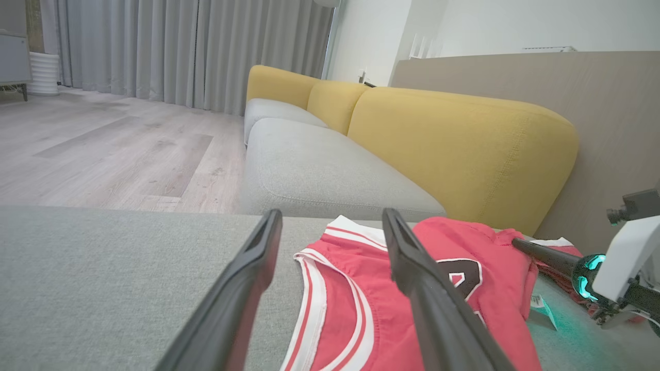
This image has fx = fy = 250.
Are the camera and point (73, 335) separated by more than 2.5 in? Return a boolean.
True
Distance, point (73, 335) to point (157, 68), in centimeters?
356.2 cm
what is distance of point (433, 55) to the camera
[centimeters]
175.3 cm
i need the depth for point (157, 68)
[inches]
110.4 in
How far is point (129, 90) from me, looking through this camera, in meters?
2.807 m
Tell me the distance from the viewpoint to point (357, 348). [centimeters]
19.6 cm
